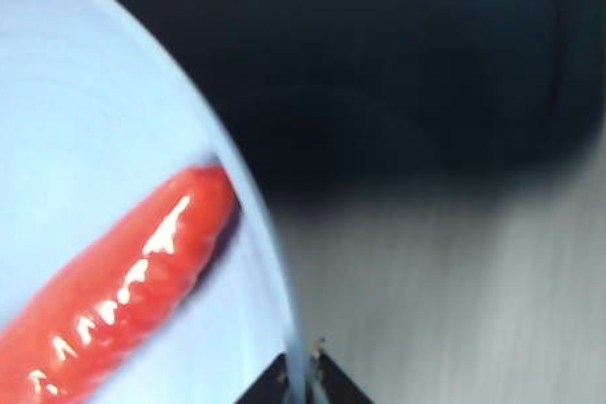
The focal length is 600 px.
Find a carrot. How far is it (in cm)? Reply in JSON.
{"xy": [65, 348], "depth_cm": 16.3}
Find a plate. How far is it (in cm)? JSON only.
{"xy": [0, 136], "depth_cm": 17.5}
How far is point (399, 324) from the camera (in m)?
0.212
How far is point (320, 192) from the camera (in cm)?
21.8
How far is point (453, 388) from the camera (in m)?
0.206
